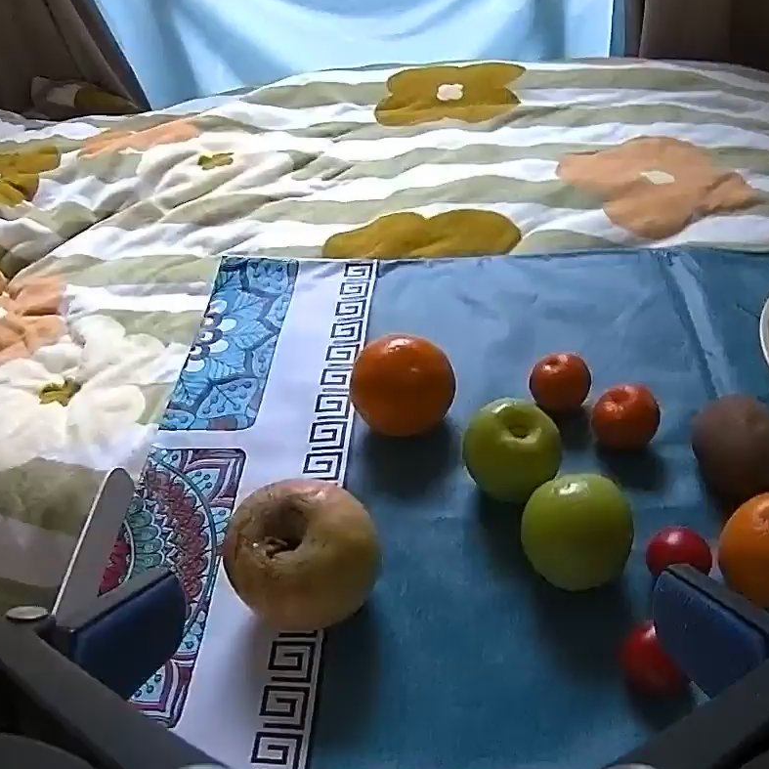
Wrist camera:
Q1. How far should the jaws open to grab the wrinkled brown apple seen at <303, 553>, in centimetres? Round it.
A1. 7 centimetres

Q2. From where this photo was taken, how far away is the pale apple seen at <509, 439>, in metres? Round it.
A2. 0.37 metres

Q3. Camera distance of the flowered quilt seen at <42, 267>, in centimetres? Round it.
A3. 103 centimetres

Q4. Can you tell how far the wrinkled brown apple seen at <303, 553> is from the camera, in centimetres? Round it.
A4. 32 centimetres

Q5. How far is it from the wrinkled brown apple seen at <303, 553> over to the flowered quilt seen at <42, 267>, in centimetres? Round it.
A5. 94 centimetres

